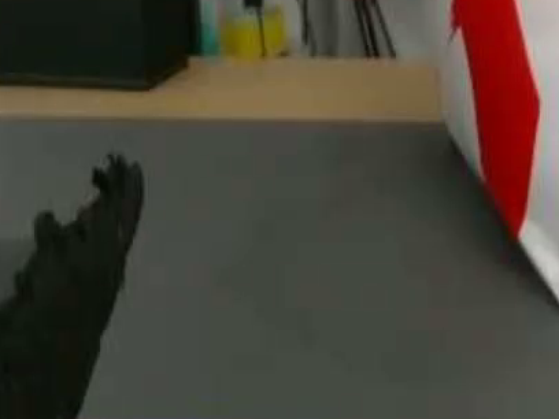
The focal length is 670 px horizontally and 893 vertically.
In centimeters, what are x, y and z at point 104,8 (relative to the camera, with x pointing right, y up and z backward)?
(-18.7, 16.3, -74.7)

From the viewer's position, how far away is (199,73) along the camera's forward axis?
0.83 m

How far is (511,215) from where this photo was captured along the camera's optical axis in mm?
363

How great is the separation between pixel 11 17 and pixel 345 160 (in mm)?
439

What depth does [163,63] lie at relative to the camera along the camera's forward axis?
0.79 metres

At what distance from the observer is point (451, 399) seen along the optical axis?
0.29 meters

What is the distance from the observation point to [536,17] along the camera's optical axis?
1.060 feet

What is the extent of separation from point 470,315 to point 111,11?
52.9 centimetres

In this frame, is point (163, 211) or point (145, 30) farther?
point (145, 30)

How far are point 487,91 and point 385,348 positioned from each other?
0.12m

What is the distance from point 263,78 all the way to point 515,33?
0.48 meters

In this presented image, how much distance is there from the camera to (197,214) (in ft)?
1.55

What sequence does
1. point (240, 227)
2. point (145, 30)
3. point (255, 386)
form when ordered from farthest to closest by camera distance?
point (145, 30), point (240, 227), point (255, 386)

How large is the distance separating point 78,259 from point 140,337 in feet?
0.84

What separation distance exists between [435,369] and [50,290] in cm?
24.8

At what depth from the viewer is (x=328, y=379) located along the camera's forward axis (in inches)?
12.31

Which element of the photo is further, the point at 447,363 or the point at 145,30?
the point at 145,30

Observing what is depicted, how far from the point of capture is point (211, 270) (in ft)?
1.34

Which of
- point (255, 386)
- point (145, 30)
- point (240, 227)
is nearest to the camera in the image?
point (255, 386)

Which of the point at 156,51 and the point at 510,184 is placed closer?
the point at 510,184

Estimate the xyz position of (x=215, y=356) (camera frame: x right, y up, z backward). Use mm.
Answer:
(-30, -54, -334)

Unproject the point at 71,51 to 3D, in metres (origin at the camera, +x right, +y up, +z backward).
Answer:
(-0.227, 0.131, -0.769)

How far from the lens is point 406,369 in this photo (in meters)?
0.32
